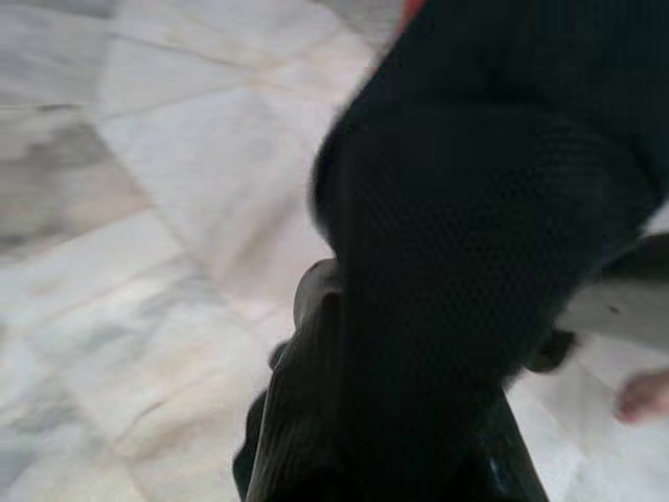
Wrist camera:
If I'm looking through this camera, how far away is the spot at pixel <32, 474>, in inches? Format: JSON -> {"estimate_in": 24.1}
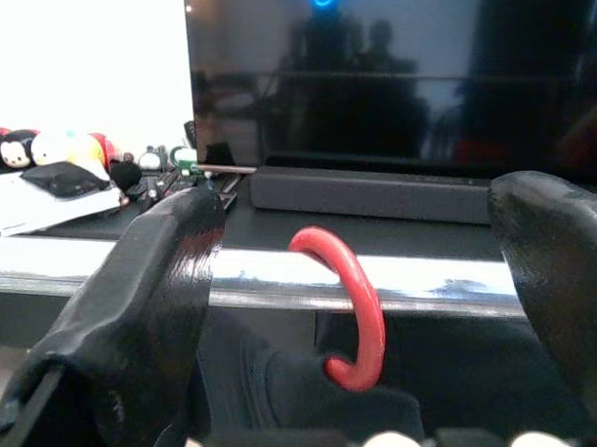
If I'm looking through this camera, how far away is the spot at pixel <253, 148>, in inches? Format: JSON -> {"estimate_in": 34.9}
